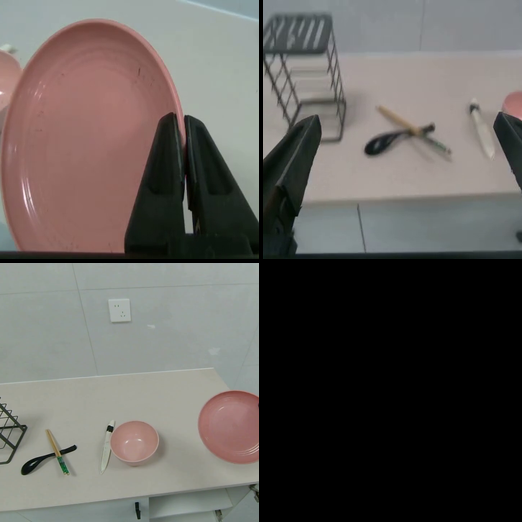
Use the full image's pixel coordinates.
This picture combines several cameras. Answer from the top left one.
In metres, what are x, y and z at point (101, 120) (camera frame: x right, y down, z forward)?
(-0.018, -0.006, 0.164)

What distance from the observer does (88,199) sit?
0.543 feet

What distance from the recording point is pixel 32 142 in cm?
19.9

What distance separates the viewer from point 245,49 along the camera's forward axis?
1.714ft

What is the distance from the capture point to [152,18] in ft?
1.995

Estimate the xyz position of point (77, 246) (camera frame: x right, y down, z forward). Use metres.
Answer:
(-0.033, 0.077, 0.159)

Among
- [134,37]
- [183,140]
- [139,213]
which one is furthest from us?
[134,37]

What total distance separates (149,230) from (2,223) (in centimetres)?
33.6

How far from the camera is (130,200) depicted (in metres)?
0.143

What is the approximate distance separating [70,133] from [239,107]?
38.2 cm

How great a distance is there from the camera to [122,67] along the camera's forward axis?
0.151 metres

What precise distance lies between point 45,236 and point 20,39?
1.695ft

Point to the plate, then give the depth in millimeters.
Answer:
[77, 144], 176 millimeters

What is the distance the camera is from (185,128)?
107 mm

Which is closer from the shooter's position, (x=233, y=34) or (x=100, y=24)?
(x=100, y=24)

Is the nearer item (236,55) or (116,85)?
(116,85)

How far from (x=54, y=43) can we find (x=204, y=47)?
457 millimetres

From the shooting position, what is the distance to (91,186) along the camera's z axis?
0.165 meters
